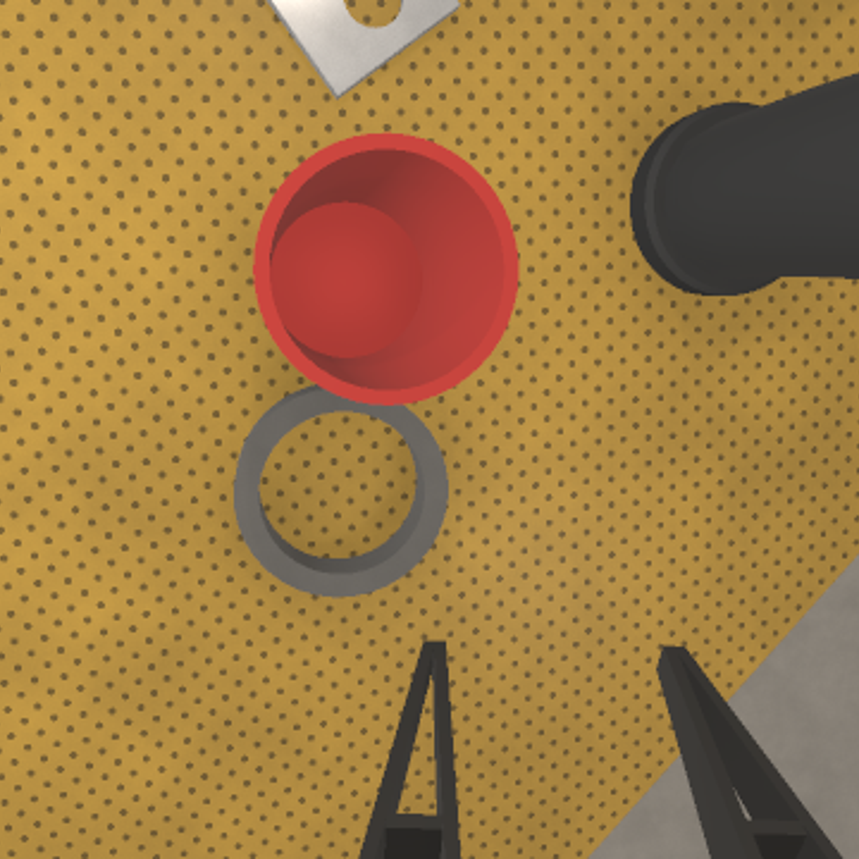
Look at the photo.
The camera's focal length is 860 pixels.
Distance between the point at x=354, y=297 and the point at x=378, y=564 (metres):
0.125 m
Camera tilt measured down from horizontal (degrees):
76°
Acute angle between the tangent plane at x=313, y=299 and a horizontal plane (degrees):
0°
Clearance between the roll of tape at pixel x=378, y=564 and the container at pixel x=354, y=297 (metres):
0.007 m
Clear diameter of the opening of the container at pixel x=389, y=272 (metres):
0.072 m
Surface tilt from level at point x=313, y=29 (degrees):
1°
